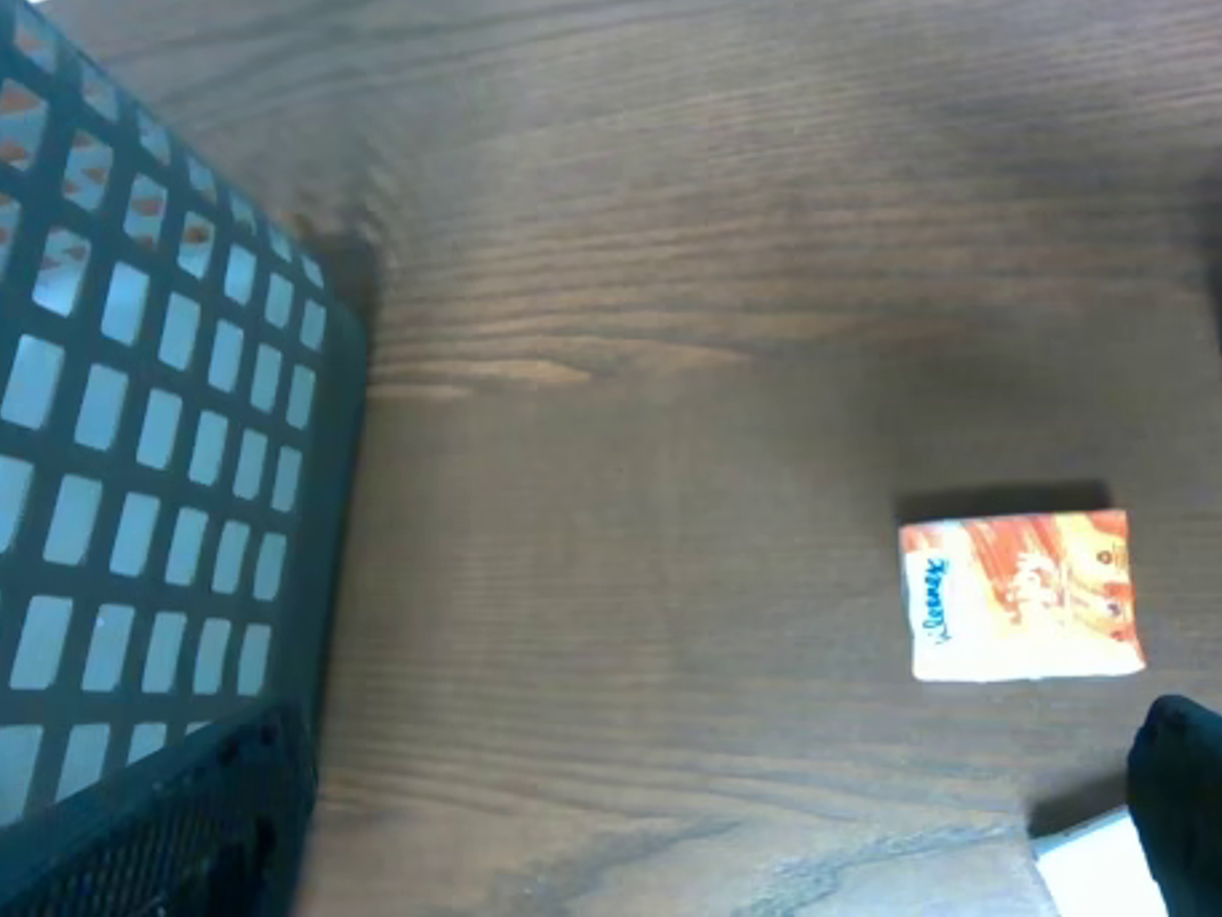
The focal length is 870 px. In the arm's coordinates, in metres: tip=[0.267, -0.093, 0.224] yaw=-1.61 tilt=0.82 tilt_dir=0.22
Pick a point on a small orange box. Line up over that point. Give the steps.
Small orange box: pixel (1025, 597)
Spot straight below the gripper: (887, 738)
Error right in the image ≈ 0.049 m
Error up in the image ≈ 0.044 m
Image right, in the arm's axes = (cos(yaw), sin(yaw)) = (cos(-1.61), sin(-1.61)) = (-0.039, -0.999)
Image up, in the arm's axes = (-sin(yaw), cos(yaw)) = (0.999, -0.039)
Move = error right × image right + error up × image up = 0.049 × (-0.039, -0.999) + 0.044 × (0.999, -0.039) = (0.042, -0.051) m
New position = tip + move = (0.267, -0.093) + (0.042, -0.051) = (0.309, -0.144) m
Distance to move = √(0.042² + (-0.051)²) = 0.066 m
Lined up before moving (within 0.02 m)? 0.066 ≥ 0.02, so no
